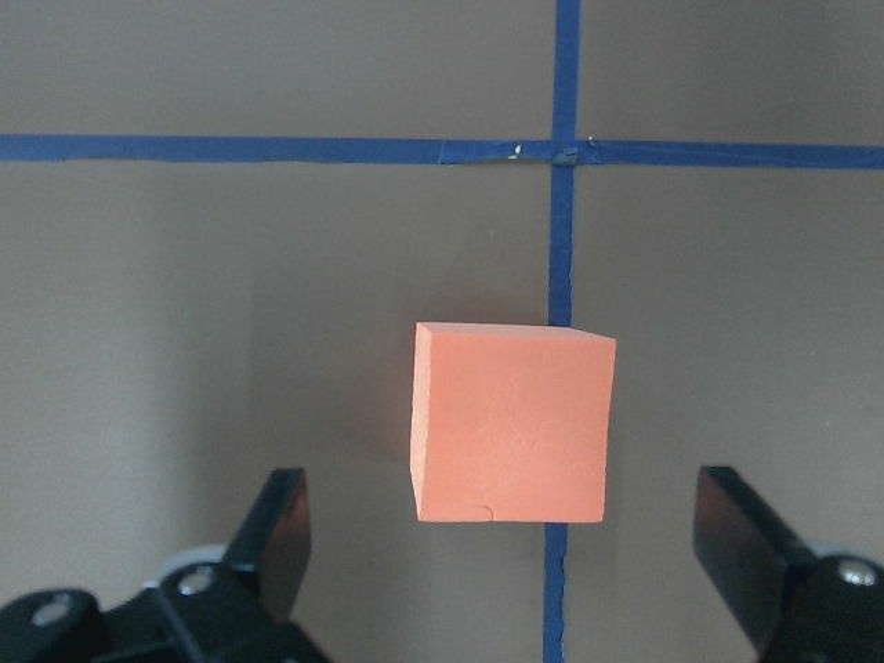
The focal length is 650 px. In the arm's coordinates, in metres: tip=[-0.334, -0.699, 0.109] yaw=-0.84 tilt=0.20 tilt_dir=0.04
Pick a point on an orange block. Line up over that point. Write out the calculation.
Orange block: pixel (511, 406)
Where the gripper would land: (474, 443)
Gap right in the picture ≈ 0.011 m
Gap up in the picture ≈ 0.011 m
Picture right, in the arm's axes = (cos(yaw), sin(yaw)) = (cos(-0.84), sin(-0.84)) = (0.667, -0.745)
Picture up, in the arm's axes = (-sin(yaw), cos(yaw)) = (0.745, 0.667)
Move = gap right · picture right + gap up · picture up = 0.011 · (0.667, -0.745) + 0.011 · (0.745, 0.667) = (0.016, -0.001) m
Goal = tip + move = (-0.334, -0.699) + (0.016, -0.001) = (-0.318, -0.700) m
Length of the move = √(0.016² + (-0.001)²) = 0.016 m
Lined up to begin with (within 0.02 m)? 0.016 < 0.02, so yes
